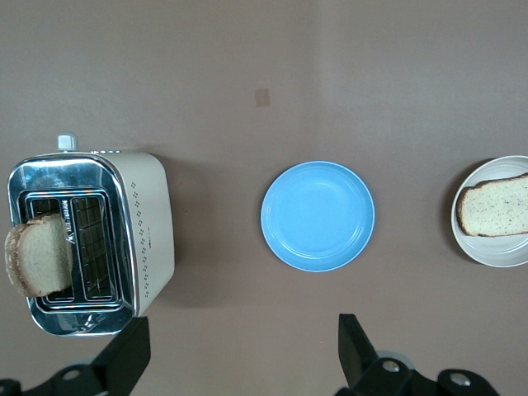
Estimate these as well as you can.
Question: Which way should the toaster slide to get closer to the centre of the photo, right or left?
Answer: Right

Question: Do you agree or disagree: the gripper isn't to the right of the toaster in the wrist camera image.
Answer: Disagree

